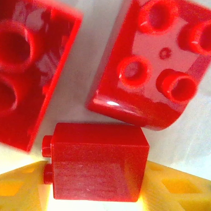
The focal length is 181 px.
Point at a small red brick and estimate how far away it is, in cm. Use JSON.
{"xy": [97, 158], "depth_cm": 7.2}
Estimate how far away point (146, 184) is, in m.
0.072
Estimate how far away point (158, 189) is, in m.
0.062
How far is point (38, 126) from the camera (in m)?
0.059
